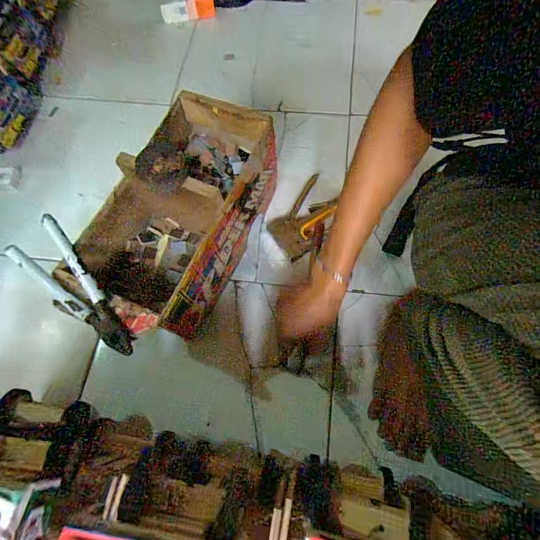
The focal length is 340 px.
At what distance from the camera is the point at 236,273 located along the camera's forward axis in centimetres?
59.3

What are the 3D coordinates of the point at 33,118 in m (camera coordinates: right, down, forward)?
(-0.499, -0.319, 0.722)

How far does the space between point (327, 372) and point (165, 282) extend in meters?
0.30

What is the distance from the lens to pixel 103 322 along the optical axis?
1.299ft

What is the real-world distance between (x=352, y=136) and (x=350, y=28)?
1.641ft

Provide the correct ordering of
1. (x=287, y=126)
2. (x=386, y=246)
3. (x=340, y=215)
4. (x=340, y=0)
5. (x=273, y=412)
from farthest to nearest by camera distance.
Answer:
1. (x=340, y=0)
2. (x=287, y=126)
3. (x=386, y=246)
4. (x=273, y=412)
5. (x=340, y=215)

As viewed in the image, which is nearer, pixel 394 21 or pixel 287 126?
pixel 287 126

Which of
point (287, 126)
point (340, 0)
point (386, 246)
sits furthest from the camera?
point (340, 0)

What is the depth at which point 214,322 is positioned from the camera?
1.850 feet

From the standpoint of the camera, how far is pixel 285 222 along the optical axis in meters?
0.61

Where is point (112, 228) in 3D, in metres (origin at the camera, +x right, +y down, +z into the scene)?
(-0.244, -0.063, 0.524)

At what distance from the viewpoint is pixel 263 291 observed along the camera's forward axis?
57.9cm

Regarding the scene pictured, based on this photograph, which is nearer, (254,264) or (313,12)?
(254,264)

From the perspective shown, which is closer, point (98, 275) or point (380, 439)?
point (380, 439)

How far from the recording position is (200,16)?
2.648 feet

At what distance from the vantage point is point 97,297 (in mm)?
394

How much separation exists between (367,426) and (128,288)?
0.42 meters

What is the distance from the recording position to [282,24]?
854 mm

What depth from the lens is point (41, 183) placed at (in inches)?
29.72

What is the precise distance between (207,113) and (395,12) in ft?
2.02

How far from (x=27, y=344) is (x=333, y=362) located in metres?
0.50

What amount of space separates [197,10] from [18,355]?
81.3cm

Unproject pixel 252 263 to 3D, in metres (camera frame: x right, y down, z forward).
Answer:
(-0.031, -0.011, 0.606)
